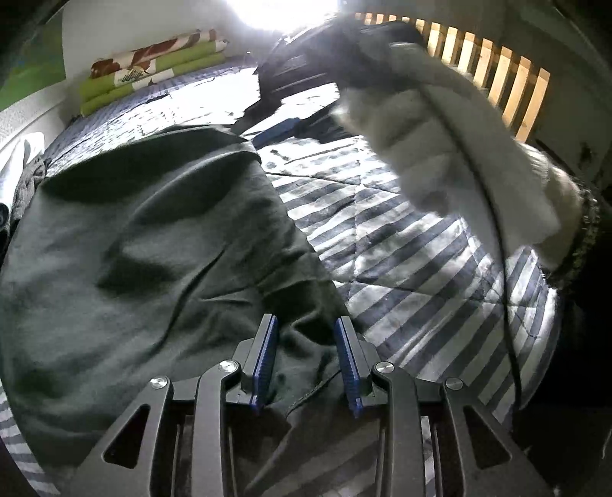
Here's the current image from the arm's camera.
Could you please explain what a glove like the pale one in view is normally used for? It is normally worn to cover and protect the hand.
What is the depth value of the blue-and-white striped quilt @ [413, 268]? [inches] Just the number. 6.0
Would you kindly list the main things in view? Dark cloth, striped bedding, grippers, gloved hand, cable, folded textiles, wooden slats
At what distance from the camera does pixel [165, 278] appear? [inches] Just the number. 5.1
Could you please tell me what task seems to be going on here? Handling or folding dark fabric
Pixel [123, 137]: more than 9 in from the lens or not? yes
